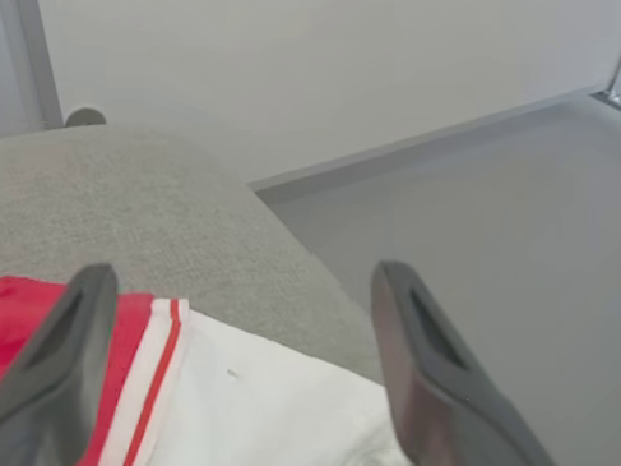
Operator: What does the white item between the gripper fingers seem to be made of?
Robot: It seems to be made of soft fabric.
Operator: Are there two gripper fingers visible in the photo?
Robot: Yes, there are two.
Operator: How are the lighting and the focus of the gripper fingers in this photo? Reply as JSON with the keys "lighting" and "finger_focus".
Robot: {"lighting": "bright and even", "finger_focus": "blurry"}
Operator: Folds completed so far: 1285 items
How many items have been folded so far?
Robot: So far, 1285 items have been folded.
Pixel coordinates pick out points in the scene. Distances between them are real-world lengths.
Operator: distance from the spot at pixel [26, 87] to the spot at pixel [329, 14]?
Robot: Straight line: 0.370m.
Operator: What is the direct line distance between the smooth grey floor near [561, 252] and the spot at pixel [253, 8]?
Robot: About 0.578m.
